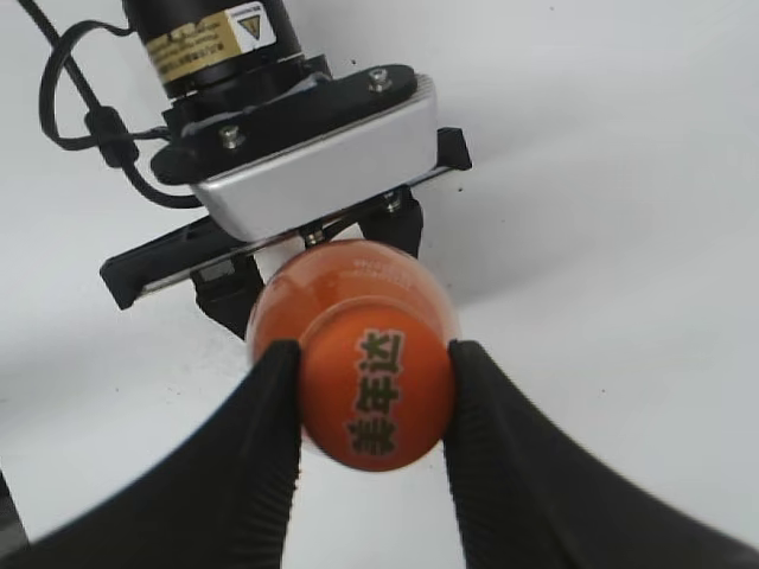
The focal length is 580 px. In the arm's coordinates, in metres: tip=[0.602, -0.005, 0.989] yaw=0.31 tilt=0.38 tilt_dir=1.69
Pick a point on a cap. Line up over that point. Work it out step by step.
Cap: pixel (377, 400)
Where the gripper would land: (376, 385)
Gap right in the picture ~ -0.002 m
Gap up in the picture ~ 0.003 m
Picture right, in the arm's axes = (cos(yaw), sin(yaw)) = (cos(0.31), sin(0.31)) = (0.952, 0.305)
Picture up, in the arm's axes = (-sin(yaw), cos(yaw)) = (-0.305, 0.952)
Move = gap right * picture right + gap up * picture up = -0.002 * (0.952, 0.305) + 0.003 * (-0.305, 0.952) = (-0.003, 0.002) m
New position = tip + move = (0.602, -0.005) + (-0.003, 0.002) = (0.599, -0.003) m
Length of the move = sqrt((-0.003)**2 + 0.002**2) = 0.004 m
Lined up to begin with (within 0.02 m)? 0.004 < 0.02, so yes
